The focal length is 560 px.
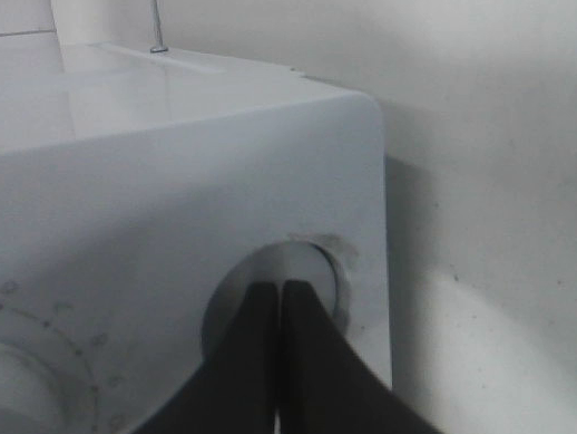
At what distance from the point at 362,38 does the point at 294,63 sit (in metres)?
0.042

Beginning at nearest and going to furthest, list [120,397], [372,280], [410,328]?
[120,397], [372,280], [410,328]

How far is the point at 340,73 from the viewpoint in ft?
0.530

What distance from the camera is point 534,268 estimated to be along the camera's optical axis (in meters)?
0.114

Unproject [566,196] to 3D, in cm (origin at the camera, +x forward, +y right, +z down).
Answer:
(10.3, 5.0, -0.4)

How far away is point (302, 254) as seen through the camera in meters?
0.116

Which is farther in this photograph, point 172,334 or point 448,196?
point 448,196

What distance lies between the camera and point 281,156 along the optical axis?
10.8 cm

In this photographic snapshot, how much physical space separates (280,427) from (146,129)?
6.5 centimetres

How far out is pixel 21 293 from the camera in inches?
3.65

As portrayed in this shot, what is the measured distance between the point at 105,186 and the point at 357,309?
0.206 feet

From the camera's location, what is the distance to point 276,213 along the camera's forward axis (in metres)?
0.111

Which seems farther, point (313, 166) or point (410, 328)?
point (410, 328)

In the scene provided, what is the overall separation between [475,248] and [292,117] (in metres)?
0.053

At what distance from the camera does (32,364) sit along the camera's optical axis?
0.095 m

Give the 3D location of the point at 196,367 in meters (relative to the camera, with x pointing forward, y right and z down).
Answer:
(0.112, -0.018, 0.030)

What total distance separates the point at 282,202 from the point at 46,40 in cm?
81.3

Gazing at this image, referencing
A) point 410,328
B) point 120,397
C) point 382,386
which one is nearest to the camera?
point 382,386

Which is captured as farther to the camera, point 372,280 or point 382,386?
point 372,280

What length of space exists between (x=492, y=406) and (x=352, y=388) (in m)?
0.070

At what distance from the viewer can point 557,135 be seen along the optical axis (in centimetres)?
10.1

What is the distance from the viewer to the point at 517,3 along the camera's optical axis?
0.102 meters

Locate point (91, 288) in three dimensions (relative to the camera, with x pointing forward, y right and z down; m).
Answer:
(0.098, -0.034, 0.012)
